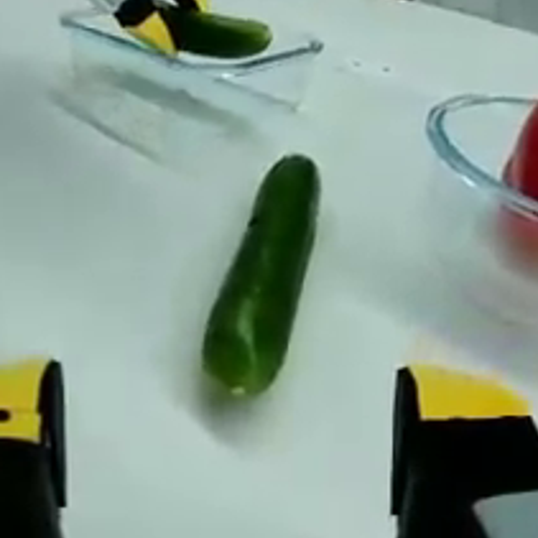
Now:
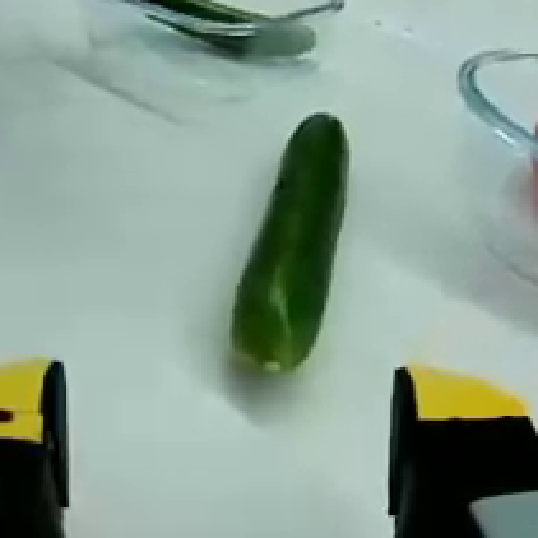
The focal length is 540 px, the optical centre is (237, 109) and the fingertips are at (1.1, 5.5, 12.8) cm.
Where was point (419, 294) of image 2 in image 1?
[383, 325]
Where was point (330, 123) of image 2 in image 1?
[303, 164]
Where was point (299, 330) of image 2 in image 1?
[265, 358]
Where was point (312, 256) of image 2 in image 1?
[279, 289]
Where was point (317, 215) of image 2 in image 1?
[286, 250]
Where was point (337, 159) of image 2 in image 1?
[309, 197]
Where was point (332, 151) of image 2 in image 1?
[304, 190]
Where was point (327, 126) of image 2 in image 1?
[301, 166]
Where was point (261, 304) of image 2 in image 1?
[229, 334]
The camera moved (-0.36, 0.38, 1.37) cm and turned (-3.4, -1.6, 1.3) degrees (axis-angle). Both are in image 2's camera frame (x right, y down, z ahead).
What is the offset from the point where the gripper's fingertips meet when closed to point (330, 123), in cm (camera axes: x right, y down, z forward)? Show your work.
In image 1: (303, 164)
Lens distortion: small
Corrected for the turn = (303, 164) rotated by (3.4, 1.6, -1.3) degrees = (319, 130)
Shift in x = 319 - 330 = -11 px
Pixels from centre = 319 - 237 = 82 px
Depth = (focal length * move right - pixels from centre * move ahead) / shift = (540 * (-0.36) - 82 * 1.37) / (-11) = (-194.4 - 112.34) / (-11) = -306.74 / (-11) = 27.9 cm
Right of the camera = (x - centre x) * depth / focal length = (330 - 237) * 27.9 / 540 = 4.8 cm
Down from the camera = (y - centre y) * depth / focal length = (123 - 109) * 27.9 / 540 = 0.7 cm
Offset = (right, down, depth) - fingertips = (4.8, 0.7, 27.9) - (1.1, 5.5, 12.8) = (3.7, -4.8, 15.1) cm
Would closing now pinch that exact spot? no
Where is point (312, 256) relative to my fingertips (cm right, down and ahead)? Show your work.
In image 1: (279, 289)
Lens distortion: small
Corrected for the turn = (279, 289) rotated by (3.4, 1.6, -1.3) degrees = (297, 253)
Shift in x = 297 - 312 = -15 px
Pixels from centre = 297 - 237 = 60 px
Depth = (focal length * move right - pixels from centre * move ahead) / shift = (540 * (-0.36) - 60 * 1.37) / (-15) = (-194.4 - 82.2) / (-15) = -276.6 / (-15) = 18.4 cm
Right of the camera ~ 2.6 cm
Down from the camera ~ 5.2 cm
Offset = (right, down, depth) - fingertips = (2.6, 5.2, 18.4) - (1.1, 5.5, 12.8) = (1.5, -0.3, 5.6) cm
Would closing now pinch that exact spot? no
